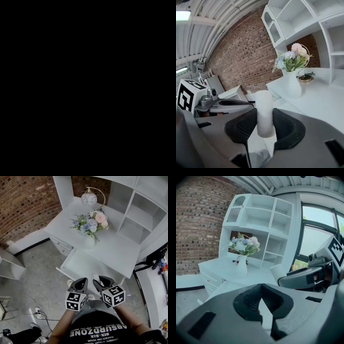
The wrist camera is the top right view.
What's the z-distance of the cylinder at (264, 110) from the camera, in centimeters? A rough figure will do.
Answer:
9 cm
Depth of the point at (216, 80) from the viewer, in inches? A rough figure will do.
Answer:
86 in
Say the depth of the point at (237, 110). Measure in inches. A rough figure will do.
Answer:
4 in
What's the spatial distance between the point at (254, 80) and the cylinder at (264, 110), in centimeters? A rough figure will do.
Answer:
146 cm
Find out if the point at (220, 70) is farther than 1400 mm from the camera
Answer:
Yep
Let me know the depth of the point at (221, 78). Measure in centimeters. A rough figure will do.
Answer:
225 cm
